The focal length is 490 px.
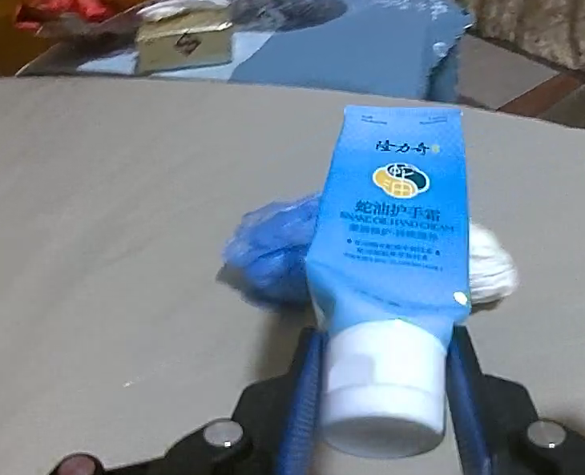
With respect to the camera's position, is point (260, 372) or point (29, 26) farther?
point (29, 26)

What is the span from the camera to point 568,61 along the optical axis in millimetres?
1839

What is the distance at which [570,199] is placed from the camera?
0.38 m

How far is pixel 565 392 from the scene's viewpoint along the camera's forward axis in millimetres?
246

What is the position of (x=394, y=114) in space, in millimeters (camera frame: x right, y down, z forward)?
(39, -48, 186)

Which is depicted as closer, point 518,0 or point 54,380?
point 54,380

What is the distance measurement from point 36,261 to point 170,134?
0.18 m

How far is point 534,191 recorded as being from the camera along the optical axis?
38.5 centimetres

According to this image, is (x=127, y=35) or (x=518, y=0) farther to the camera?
(x=518, y=0)

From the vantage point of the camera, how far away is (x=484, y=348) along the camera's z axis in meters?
0.28

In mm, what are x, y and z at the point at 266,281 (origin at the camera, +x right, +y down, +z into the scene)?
(-16, 26, 293)

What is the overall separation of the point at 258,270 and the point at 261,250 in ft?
0.04

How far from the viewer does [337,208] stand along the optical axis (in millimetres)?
150

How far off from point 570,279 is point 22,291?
39.5 centimetres

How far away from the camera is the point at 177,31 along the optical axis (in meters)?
0.54

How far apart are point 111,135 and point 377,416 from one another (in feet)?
1.47

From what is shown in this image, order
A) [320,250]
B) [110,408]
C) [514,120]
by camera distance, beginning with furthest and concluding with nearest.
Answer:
1. [514,120]
2. [110,408]
3. [320,250]

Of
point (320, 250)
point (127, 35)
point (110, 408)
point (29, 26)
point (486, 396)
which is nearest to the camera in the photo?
point (486, 396)

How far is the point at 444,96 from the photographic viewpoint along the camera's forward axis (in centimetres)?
106.1

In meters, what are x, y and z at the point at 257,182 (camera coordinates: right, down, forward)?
(-0.029, -0.045, 0.402)

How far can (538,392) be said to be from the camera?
0.819 feet

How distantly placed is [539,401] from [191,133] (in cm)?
37.6

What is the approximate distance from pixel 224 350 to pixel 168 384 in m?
0.04
